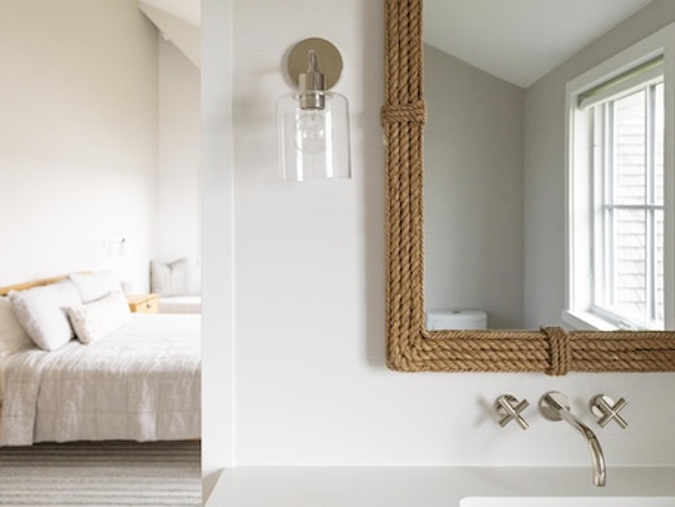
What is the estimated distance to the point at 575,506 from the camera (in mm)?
1106

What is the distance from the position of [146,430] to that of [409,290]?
230cm

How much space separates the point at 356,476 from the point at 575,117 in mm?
899

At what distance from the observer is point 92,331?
11.7ft

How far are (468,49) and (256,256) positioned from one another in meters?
0.65

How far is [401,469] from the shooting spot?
1.24 meters

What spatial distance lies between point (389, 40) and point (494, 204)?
0.42 meters

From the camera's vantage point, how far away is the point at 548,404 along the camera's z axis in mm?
1205

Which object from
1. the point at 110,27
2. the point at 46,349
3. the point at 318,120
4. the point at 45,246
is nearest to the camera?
the point at 318,120

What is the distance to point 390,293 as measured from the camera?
121 cm

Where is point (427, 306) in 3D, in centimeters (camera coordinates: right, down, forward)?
(19, 11, 122)

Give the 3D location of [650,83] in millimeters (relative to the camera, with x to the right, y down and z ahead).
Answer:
(671, -364, 1201)

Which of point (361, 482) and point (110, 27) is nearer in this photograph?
point (361, 482)

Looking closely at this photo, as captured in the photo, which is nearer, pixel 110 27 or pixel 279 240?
pixel 279 240

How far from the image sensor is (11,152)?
11.8 ft

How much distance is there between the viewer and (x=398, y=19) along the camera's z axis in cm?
118

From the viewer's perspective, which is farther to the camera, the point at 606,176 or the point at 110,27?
the point at 110,27

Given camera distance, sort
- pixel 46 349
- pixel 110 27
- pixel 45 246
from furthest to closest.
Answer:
pixel 110 27 → pixel 45 246 → pixel 46 349

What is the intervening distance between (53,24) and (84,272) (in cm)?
192

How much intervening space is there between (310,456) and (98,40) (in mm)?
4725

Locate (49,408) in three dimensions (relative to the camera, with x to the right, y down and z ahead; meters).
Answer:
(-1.51, 0.81, 3.02)

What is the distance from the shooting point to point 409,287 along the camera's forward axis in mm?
1207

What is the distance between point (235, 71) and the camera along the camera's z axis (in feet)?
4.02
